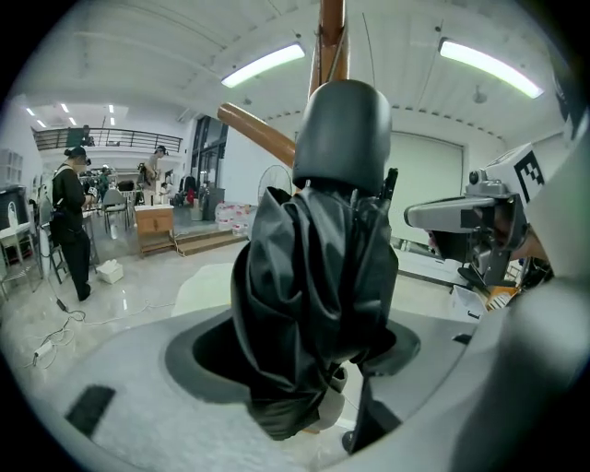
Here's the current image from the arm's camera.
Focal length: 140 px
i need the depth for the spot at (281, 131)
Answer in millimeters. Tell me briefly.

From the viewpoint of this photo, the spot at (281, 131) is 2798 millimeters away.

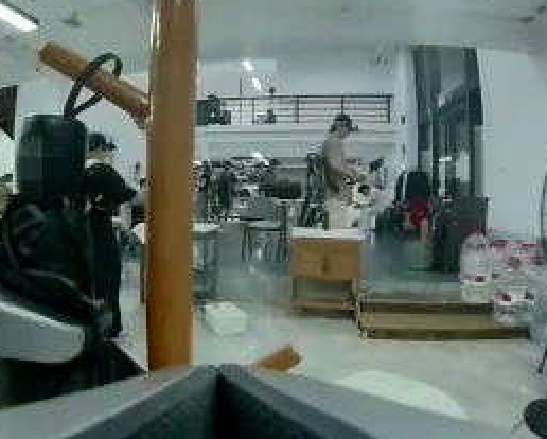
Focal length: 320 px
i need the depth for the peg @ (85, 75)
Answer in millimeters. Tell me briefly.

From the viewpoint of this photo, the peg @ (85, 75) is 176 millimeters away.

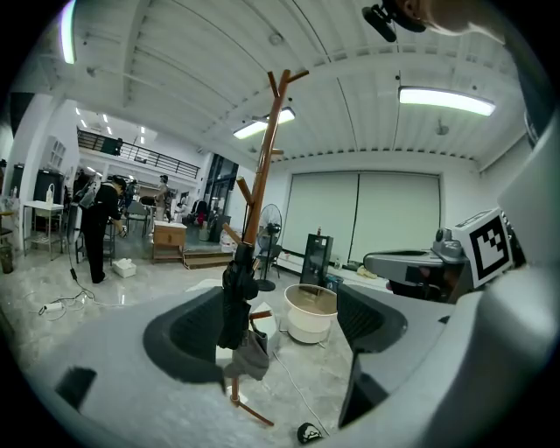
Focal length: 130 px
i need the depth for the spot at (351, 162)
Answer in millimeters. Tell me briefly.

From the viewpoint of this photo, the spot at (351, 162) is 2554 millimeters away.

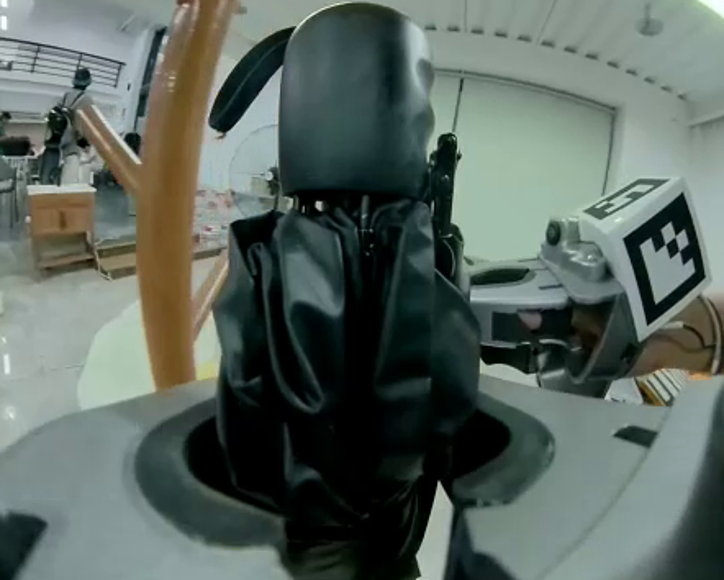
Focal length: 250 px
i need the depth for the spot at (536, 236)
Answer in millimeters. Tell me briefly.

From the viewpoint of this photo, the spot at (536, 236) is 2432 millimeters away.

